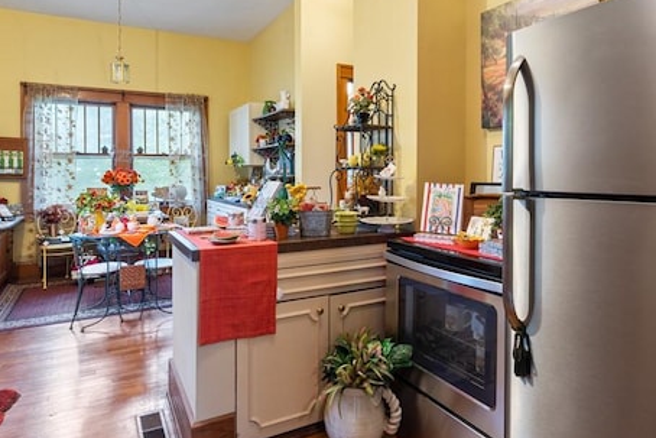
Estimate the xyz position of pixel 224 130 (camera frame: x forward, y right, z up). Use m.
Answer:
(6.54, -1.53, 1.32)

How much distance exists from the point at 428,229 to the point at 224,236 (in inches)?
40.8

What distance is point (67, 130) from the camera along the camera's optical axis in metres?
5.72

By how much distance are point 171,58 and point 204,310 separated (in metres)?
5.27

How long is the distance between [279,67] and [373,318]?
13.6ft

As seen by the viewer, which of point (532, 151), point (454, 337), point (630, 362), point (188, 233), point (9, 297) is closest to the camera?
point (630, 362)

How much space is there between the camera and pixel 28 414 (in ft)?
8.24

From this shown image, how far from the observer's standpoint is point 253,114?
5.65 m

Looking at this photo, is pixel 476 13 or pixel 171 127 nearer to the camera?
pixel 476 13

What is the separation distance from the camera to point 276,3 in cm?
504

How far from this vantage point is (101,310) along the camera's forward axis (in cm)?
430

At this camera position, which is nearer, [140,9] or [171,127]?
[140,9]

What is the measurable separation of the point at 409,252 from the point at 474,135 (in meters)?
0.89

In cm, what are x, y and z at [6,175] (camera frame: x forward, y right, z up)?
(544, -391, 54)

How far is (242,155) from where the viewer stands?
19.4ft

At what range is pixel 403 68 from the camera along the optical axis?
2493mm

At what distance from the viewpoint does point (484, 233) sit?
197 cm

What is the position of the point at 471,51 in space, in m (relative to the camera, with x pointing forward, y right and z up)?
(2.52, 0.84, 0.98)

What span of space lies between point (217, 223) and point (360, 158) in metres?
0.91

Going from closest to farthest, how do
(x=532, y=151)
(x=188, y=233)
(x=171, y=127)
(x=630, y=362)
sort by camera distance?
(x=630, y=362) < (x=532, y=151) < (x=188, y=233) < (x=171, y=127)

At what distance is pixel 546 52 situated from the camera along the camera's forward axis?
1.23m

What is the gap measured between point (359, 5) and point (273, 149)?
9.14ft

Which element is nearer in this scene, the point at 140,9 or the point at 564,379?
the point at 564,379
